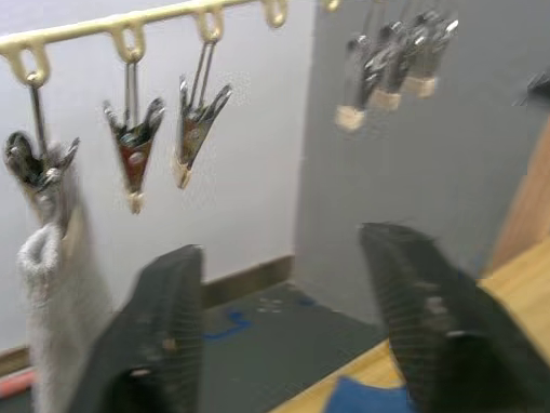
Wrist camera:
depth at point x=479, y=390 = 6.9 centimeters
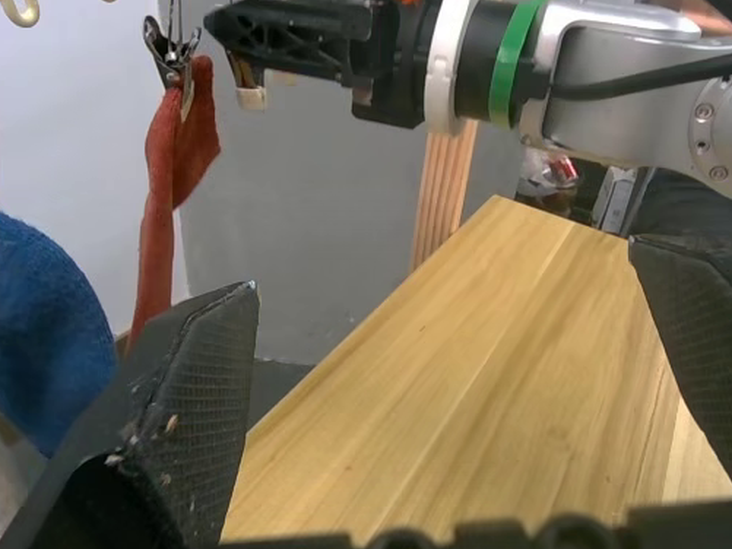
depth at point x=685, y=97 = 18.3 centimeters
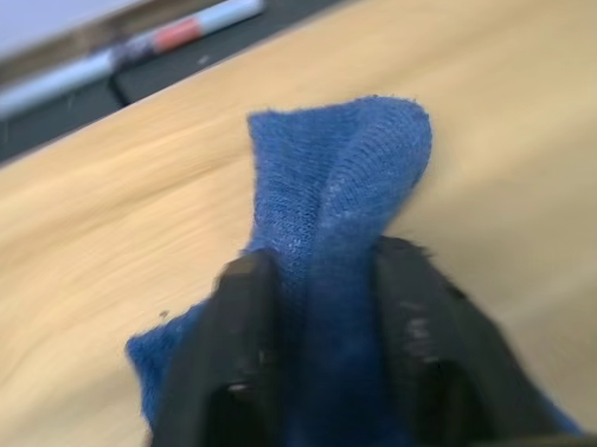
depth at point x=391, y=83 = 13.9 centimeters
